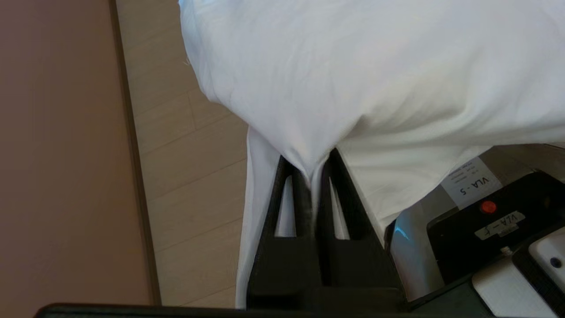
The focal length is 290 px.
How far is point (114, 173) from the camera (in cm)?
101.6
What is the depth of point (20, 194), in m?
0.675
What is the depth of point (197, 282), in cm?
95.3
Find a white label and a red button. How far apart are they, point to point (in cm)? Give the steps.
White label: at (469, 183), depth: about 64.5 cm
Red button: at (487, 206), depth: about 61.6 cm
Offset across the image: about 5.4 cm
Depth offset = 64.5 - 61.6 = 2.9 cm
Distance = sqrt(offset across the image^2 + depth offset^2) = sqrt(5.4^2 + 2.9^2) = 6.1 cm
